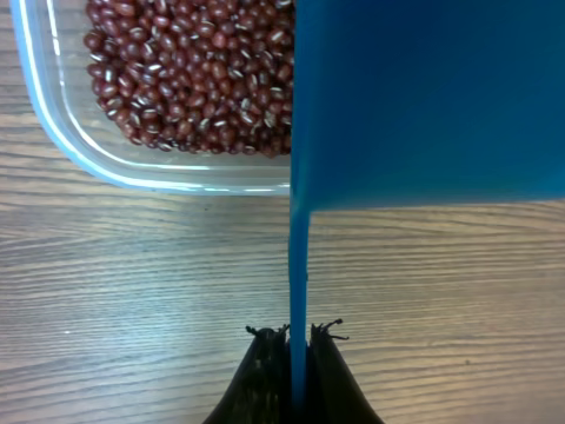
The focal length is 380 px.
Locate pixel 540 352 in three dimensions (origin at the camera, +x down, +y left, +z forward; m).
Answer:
(0.123, -0.226, 0.319)

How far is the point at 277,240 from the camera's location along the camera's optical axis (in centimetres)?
25.6

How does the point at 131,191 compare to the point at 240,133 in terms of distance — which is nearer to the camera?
the point at 240,133

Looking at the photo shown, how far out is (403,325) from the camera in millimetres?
291

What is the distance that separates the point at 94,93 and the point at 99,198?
0.08m

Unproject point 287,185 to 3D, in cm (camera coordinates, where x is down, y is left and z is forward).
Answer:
(-1.2, -0.3, 17.0)

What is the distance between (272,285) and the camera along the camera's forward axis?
0.877 feet

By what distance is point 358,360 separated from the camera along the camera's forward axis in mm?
299

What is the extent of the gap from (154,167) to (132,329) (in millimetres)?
148

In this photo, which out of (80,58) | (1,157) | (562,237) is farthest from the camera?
(562,237)

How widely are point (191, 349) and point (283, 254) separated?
0.319 feet

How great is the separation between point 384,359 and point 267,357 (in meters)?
0.26

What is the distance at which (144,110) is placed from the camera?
0.575 feet

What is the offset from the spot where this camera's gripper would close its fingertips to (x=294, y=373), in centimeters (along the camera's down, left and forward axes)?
(-0.4, 0.3, -2.3)

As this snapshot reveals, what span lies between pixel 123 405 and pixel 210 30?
0.27 m

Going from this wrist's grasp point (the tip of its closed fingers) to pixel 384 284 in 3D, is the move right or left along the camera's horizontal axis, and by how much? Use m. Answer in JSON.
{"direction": "right", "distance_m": 0.069}

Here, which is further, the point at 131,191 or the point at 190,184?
the point at 131,191

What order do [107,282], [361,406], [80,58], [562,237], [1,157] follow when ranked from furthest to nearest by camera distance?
[562,237] → [107,282] → [1,157] → [80,58] → [361,406]

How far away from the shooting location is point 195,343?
276mm

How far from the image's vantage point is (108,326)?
0.865 ft

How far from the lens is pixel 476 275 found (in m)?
0.28

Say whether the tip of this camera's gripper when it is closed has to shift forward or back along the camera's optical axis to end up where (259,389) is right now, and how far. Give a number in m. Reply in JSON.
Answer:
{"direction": "back", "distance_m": 0.031}

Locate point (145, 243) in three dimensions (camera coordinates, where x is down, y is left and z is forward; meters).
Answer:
(0.020, 0.086, 0.246)

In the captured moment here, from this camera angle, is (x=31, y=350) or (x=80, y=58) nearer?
(x=80, y=58)

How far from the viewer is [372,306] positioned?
282mm

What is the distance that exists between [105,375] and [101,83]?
0.21 m

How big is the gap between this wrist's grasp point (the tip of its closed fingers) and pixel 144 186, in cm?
10.2
